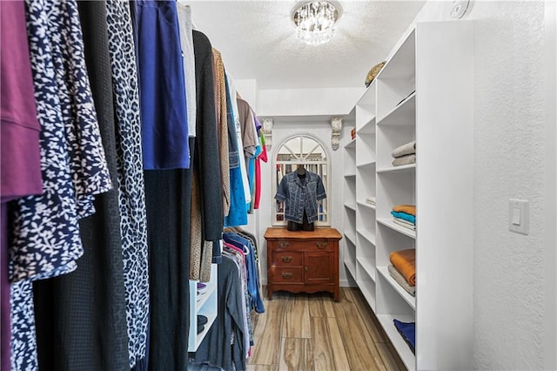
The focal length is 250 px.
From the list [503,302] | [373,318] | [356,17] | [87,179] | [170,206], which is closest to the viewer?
[87,179]

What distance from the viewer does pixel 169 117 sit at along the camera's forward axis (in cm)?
65

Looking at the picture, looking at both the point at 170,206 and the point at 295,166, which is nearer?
the point at 170,206

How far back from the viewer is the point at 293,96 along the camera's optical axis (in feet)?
9.71

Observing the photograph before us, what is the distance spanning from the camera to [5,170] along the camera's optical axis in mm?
290

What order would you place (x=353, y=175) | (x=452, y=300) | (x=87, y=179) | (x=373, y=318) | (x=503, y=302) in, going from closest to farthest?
(x=87, y=179), (x=503, y=302), (x=452, y=300), (x=373, y=318), (x=353, y=175)

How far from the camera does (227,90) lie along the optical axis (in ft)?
3.67

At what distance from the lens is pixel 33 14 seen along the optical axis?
334mm

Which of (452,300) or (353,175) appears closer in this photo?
(452,300)

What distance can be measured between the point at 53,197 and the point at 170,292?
1.80 ft

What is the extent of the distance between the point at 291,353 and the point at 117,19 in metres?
2.13

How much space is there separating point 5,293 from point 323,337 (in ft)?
7.14

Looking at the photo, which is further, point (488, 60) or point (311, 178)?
point (311, 178)

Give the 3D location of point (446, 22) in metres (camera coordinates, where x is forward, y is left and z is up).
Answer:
(1.20, -0.82, 0.79)

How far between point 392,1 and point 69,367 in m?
2.16

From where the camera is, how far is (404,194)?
1871 millimetres

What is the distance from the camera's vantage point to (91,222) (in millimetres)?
448

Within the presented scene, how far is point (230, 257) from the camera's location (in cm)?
162

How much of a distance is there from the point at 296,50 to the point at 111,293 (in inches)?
87.3

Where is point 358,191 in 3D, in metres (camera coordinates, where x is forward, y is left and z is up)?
(2.48, -0.80, -0.06)

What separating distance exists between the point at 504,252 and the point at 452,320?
0.43 metres

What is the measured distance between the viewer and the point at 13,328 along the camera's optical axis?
1.13ft

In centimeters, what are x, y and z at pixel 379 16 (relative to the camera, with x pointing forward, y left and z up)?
(169, -69, 116)
